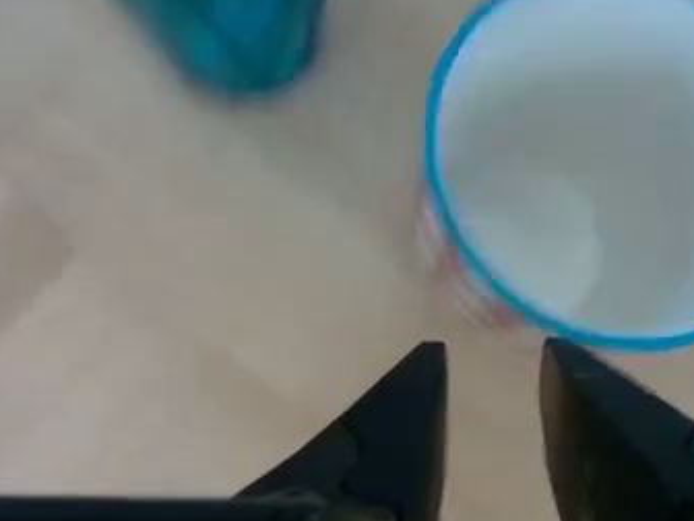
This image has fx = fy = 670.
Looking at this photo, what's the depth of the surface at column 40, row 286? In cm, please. 38.1 cm.
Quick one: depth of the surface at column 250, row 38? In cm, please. 20.4 cm.
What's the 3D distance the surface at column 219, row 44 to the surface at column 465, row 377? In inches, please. 5.3 in.
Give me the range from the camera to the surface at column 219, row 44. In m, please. 0.207 m.
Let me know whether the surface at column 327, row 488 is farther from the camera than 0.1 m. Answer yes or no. No.
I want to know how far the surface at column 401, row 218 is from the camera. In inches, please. 9.4 in.
